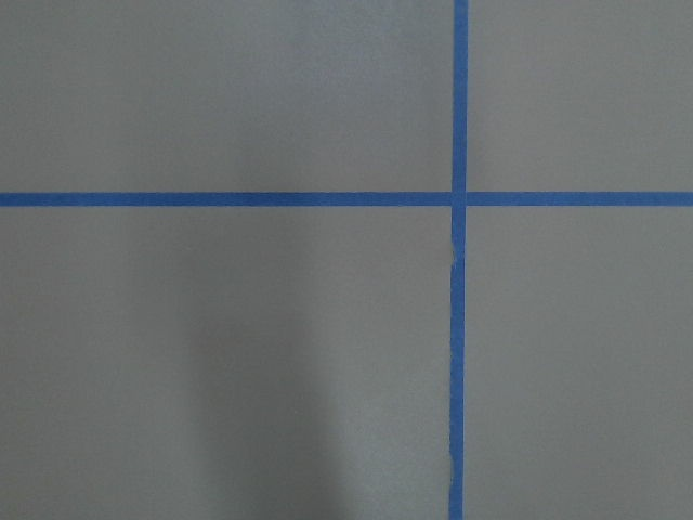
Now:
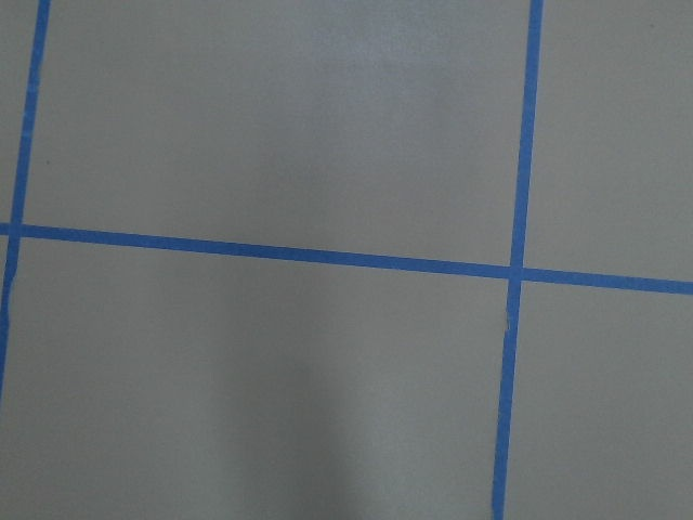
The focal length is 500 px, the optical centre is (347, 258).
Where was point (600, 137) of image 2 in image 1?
[542, 38]
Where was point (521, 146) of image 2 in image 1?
[455, 56]
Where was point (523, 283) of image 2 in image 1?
[465, 208]
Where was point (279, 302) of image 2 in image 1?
[201, 254]
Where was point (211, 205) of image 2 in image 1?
[115, 151]
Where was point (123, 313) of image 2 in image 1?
[30, 280]
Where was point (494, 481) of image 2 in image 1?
[450, 426]
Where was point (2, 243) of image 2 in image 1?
out of view
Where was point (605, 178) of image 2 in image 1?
[551, 84]
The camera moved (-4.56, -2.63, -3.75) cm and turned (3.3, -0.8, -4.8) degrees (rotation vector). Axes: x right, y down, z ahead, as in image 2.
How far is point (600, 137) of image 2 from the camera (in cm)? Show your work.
Match in image 1: (542, 38)
Lens distortion: small
Without the rotation = (542, 38) rotated by (-3.3, 0.8, 4.8) degrees = (562, 87)
Disparity in y = 87 - 137 = -50 px
Pixels from centre = 87 - 258 = -171 px
Depth = (focal length · move down - pixels from centre · move ahead) / disparity = (500 · (-2.63) - (-171) · (-3.75)) / (-50) = (-1315 - 641.25) / (-50) = -1956.25 / (-50) = 39.1 cm
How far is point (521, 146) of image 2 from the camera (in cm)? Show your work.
Match in image 1: (455, 56)
Lens distortion: small
Without the rotation = (455, 56) rotated by (-3.3, 0.8, 4.8) degrees = (475, 98)
Disparity in y = 98 - 146 = -48 px
Pixels from centre = 98 - 258 = -160 px
Depth = (focal length · move down - pixels from centre · move ahead) / disparity = (500 · (-2.63) - (-160) · (-3.75)) / (-48) = (-1315 - 600) / (-48) = -1915 / (-48) = 39.9 cm
